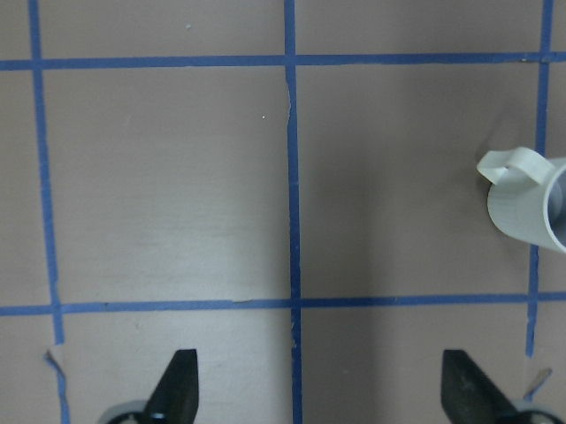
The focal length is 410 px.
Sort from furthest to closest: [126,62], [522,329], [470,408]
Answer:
[522,329] → [126,62] → [470,408]

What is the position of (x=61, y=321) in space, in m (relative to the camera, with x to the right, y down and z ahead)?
(-0.226, 0.108, 0.413)

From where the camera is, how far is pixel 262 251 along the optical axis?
40.8cm

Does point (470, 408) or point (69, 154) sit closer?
point (470, 408)

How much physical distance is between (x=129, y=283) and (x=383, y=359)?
26.8cm

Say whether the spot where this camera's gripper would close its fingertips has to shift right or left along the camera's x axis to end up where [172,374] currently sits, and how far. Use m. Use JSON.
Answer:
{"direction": "left", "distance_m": 0.047}

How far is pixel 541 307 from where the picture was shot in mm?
417

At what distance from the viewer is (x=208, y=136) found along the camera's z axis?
0.397m

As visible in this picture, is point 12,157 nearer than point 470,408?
No

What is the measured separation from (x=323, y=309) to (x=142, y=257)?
18.8cm

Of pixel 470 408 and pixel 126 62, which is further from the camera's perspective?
pixel 126 62

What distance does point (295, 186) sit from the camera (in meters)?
0.403

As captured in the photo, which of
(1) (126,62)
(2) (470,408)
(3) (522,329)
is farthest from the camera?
(3) (522,329)

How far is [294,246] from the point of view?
0.408m

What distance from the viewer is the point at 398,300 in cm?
41.4

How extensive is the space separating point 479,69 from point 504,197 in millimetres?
127

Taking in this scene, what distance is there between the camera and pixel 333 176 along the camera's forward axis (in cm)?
40.2

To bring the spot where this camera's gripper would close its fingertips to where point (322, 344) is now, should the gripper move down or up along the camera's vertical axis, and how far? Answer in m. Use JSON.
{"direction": "down", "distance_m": 0.076}

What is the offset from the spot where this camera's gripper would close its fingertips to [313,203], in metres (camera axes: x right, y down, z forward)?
(0.015, -0.067, 0.244)

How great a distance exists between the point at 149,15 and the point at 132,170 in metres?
0.146

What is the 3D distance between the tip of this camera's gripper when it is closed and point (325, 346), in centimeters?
27.1

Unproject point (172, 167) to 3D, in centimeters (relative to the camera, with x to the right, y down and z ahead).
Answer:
(-11.0, -4.5, 39.9)

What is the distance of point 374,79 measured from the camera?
1.290 feet

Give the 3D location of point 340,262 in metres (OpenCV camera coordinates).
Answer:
(0.055, 0.049, 0.410)

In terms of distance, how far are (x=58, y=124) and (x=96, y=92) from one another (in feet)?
0.158

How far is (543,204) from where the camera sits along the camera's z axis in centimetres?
31.1

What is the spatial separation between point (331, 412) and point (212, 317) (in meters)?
0.158
